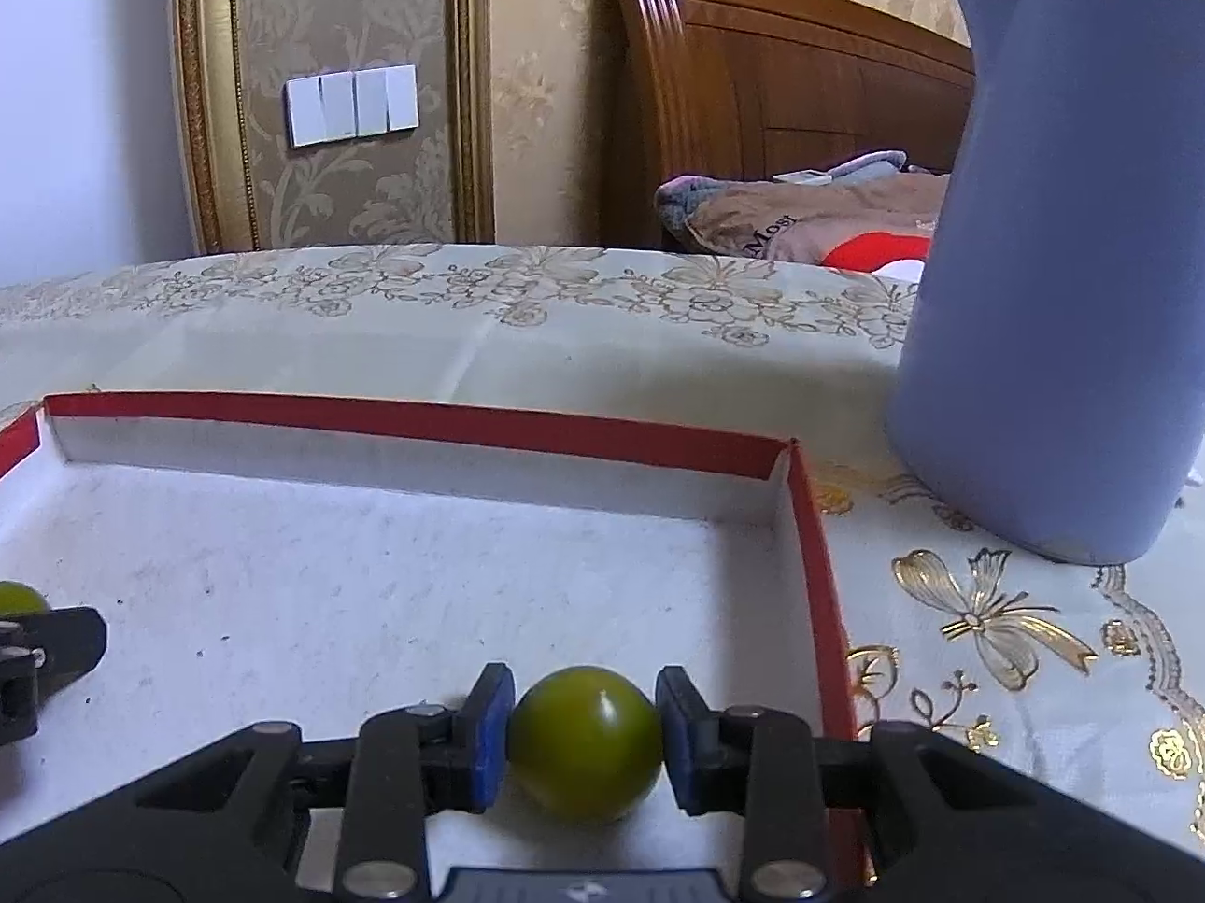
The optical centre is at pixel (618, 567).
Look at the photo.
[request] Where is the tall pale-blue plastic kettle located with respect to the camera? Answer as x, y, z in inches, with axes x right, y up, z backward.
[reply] 6.6, 2.1, -7.6
